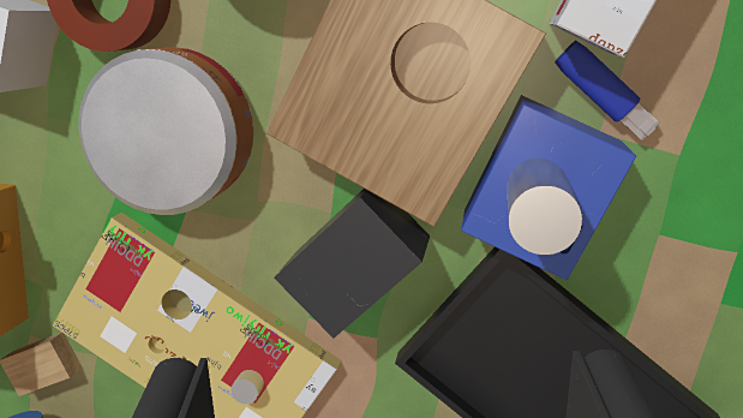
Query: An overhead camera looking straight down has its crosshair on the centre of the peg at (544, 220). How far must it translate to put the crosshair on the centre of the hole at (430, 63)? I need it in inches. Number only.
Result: 3
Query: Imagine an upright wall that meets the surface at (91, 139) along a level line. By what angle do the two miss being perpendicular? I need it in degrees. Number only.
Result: 0
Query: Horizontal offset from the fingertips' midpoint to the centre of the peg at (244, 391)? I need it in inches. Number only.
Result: 7
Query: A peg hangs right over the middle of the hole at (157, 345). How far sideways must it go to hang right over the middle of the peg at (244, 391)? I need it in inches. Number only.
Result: 2
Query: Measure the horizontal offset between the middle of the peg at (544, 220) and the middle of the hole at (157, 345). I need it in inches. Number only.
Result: 9
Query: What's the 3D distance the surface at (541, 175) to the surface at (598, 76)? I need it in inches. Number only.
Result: 3
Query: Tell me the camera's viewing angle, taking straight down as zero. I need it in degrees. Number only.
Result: 18
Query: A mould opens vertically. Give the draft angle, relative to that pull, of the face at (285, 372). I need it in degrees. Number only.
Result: 90
